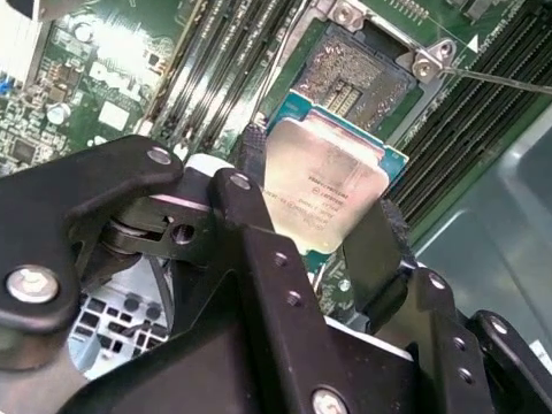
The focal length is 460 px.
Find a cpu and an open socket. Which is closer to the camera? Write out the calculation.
Cpu: at (323, 183), depth ≈ 14.8 cm
Open socket: at (354, 70), depth ≈ 21.8 cm
Comparison: 14.8 < 21.8
Closer to the camera: cpu
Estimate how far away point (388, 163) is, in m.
0.149
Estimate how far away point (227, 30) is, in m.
0.208
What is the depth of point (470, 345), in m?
0.095
